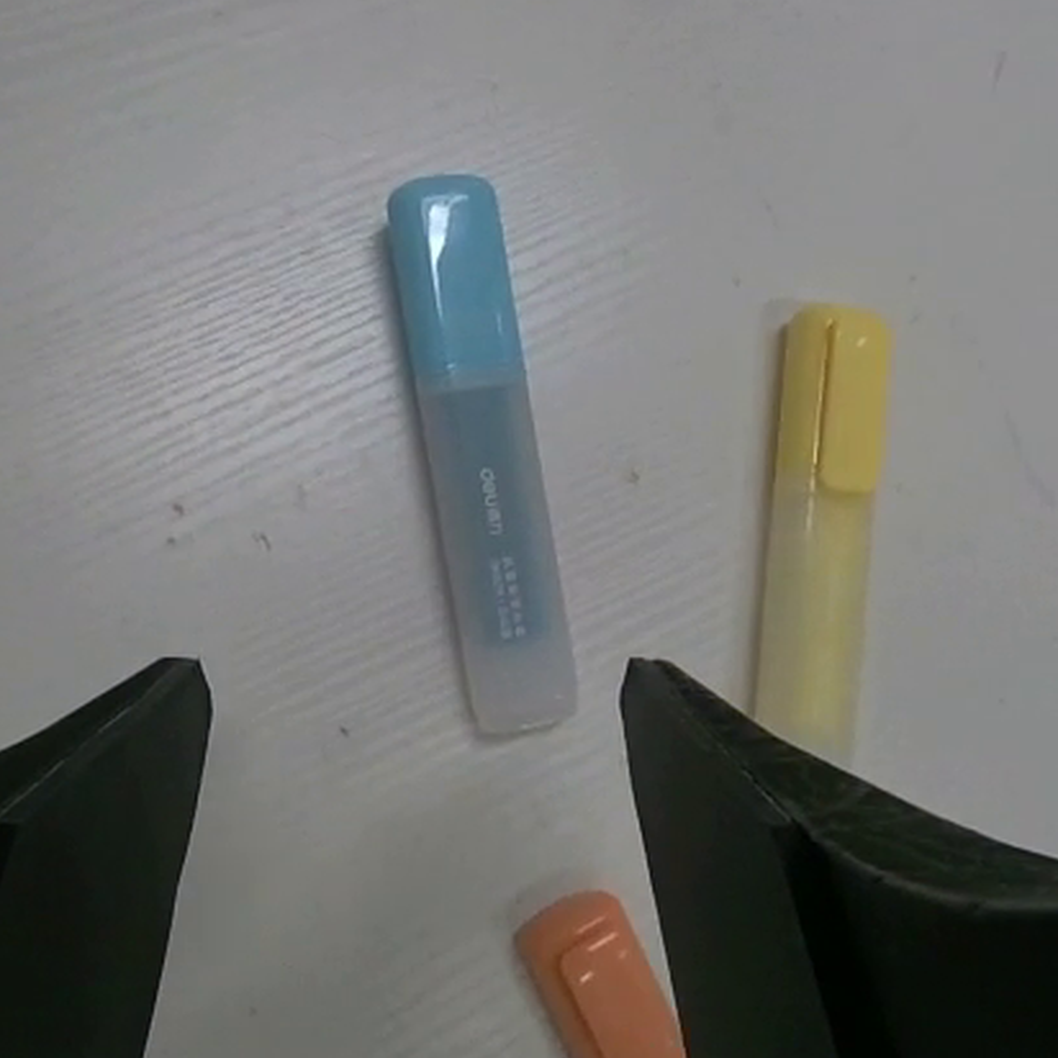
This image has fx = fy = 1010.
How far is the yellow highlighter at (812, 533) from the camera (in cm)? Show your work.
Actual span ≈ 2.4 cm
Edges: (767, 530), (871, 539)
Apparent span = √((871 − 767)² + (539 − 530)²) = 104 px
Depth = focal length × actual span / apparent span = 1010 × 2.4 / 104 = 23.3 cm
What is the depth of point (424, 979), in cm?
21.9
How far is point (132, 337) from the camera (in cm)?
21.2
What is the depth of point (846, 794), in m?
0.092
